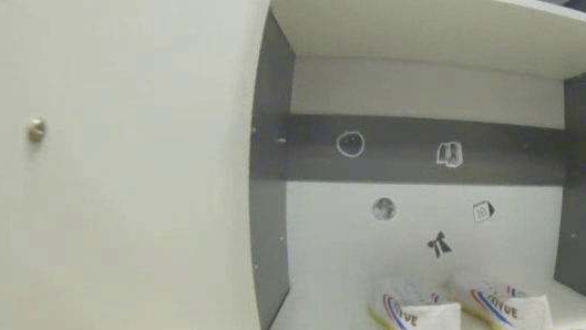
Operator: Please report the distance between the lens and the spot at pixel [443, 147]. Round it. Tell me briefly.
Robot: Estimated at 56 centimetres.
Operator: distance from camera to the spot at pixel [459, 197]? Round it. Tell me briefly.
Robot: 55 centimetres.
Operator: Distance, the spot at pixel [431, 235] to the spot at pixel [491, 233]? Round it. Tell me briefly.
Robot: roughly 12 centimetres
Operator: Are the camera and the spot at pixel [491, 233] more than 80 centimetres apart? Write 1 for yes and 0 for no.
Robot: 0
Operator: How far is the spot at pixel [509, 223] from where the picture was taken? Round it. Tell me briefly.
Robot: 54 centimetres or so.
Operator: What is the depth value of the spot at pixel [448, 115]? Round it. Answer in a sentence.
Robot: The camera is 56 centimetres from the spot at pixel [448, 115].
